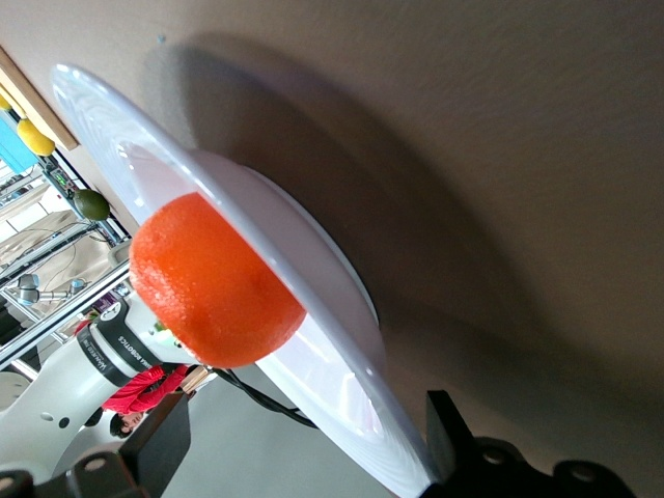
Let me know the depth of the surface at (x=411, y=134). Don't use digits.
=> Three inches
Estimate how far the surface at (x=581, y=435) lies from the surface at (x=92, y=215) in the physical scene. Don't use digits.
=> Forty-two inches
From the camera's viewpoint, is the surface at (x=342, y=335) closer in than the surface at (x=581, y=435)? Answer yes or no.
=> Yes
Checking: how far is the surface at (x=612, y=246) from my camera right now? Don't use digits.
=> Three inches
